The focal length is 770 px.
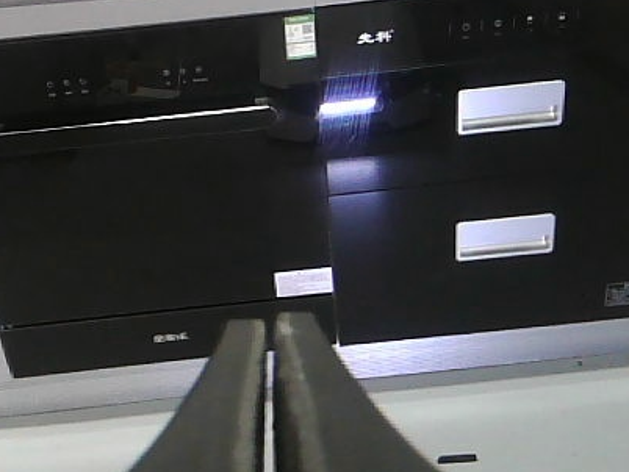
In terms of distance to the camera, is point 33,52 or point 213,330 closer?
point 33,52

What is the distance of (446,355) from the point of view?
4.786ft

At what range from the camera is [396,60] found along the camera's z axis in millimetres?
1149

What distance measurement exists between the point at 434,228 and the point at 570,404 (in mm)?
427

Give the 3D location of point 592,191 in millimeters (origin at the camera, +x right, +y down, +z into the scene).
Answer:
(455, -75, 1320)

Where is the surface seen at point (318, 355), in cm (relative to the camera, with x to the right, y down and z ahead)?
(0.0, 1.6, 10.4)

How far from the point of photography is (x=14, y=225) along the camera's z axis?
1.220 m

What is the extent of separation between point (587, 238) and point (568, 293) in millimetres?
113

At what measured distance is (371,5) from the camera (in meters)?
1.099

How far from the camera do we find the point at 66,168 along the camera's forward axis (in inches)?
46.40

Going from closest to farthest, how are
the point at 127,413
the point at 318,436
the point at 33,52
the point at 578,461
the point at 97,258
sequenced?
the point at 318,436
the point at 33,52
the point at 97,258
the point at 578,461
the point at 127,413

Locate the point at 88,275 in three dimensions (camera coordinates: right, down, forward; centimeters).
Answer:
(-37.6, 6.7, 128.4)

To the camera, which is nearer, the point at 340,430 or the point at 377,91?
the point at 340,430

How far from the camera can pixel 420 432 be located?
4.588ft

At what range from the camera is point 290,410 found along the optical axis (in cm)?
10.0

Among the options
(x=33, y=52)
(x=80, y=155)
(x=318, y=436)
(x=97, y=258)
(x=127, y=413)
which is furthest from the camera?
(x=127, y=413)

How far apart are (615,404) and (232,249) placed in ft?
2.427

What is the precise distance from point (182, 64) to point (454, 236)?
540 mm

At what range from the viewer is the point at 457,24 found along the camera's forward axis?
1.125 metres

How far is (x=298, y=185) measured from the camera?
1243mm

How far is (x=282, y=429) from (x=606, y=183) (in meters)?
1.303

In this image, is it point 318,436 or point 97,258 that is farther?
point 97,258

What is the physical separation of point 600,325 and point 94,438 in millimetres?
932
